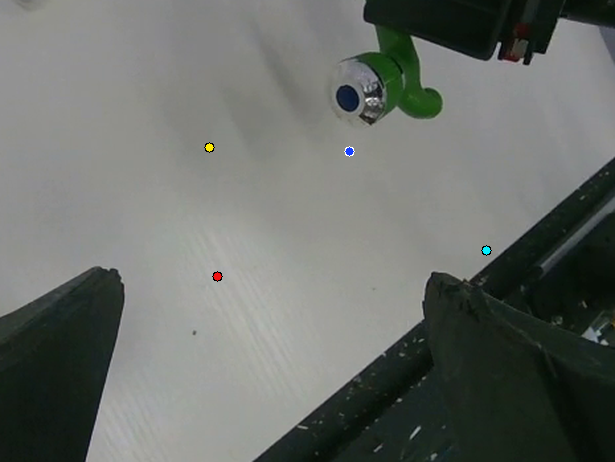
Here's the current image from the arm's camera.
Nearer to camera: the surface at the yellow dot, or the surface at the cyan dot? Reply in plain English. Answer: The nearer to the camera, of the surface at the yellow dot and the surface at the cyan dot, is the surface at the yellow dot.
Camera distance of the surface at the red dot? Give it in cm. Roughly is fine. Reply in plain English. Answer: The scene depth at the surface at the red dot is 35 centimetres.
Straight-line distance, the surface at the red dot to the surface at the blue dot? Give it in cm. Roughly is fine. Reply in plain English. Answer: The surface at the red dot and the surface at the blue dot sit about 15 centimetres from each other.
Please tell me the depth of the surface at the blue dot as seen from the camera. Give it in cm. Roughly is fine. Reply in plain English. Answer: Looking through the camera, the surface at the blue dot is about 43 centimetres away.
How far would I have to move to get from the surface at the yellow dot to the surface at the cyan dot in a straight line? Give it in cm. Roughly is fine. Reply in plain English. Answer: Between the surface at the yellow dot and the surface at the cyan dot, the distance is 28 centimetres.
